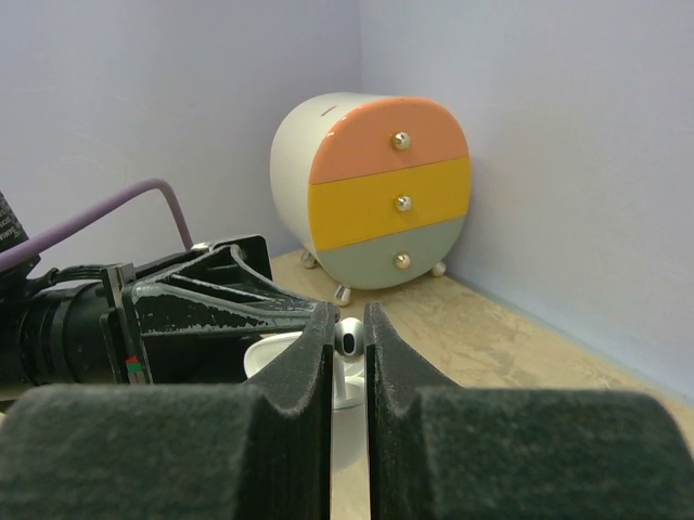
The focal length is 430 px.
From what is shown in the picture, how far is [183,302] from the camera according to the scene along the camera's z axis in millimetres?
166

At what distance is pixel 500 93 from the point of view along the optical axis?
50.4 centimetres

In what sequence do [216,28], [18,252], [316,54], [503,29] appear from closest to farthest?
[18,252], [503,29], [216,28], [316,54]

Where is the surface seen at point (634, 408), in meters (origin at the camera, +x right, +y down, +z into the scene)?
(0.023, 0.012, 0.034)

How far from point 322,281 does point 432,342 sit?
0.675ft

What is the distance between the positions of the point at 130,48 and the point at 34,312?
0.457 m

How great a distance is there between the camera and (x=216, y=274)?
0.221 meters

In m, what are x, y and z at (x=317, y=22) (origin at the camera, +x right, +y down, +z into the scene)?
(-0.056, -0.369, 0.639)

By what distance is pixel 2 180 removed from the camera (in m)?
0.508

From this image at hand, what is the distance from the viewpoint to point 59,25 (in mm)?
485

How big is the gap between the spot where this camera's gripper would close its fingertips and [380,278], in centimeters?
40.9

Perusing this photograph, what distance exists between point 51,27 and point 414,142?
0.437 m

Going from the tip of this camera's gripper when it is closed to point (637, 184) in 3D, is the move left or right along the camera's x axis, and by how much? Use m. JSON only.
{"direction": "right", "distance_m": 0.273}

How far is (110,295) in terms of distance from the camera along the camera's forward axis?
17.4cm

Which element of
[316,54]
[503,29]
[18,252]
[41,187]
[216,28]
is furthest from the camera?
[316,54]

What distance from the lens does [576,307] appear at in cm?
50.0

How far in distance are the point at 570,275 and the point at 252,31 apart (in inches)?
21.03

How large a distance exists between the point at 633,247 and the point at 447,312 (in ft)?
0.714

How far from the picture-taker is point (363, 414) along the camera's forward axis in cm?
14.4

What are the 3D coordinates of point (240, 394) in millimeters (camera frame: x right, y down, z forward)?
(-10, 12, 39)

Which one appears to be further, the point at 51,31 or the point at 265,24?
the point at 265,24

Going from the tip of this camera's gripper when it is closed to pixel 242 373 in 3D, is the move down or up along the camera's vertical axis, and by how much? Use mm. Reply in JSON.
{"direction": "down", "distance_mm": 30}

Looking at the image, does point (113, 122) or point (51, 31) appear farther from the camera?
point (113, 122)

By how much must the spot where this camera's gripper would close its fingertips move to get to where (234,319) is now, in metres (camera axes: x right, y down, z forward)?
(-0.045, 0.005, 0.017)

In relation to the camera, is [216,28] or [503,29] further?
[216,28]

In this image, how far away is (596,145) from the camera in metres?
0.426

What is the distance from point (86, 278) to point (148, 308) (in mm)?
67
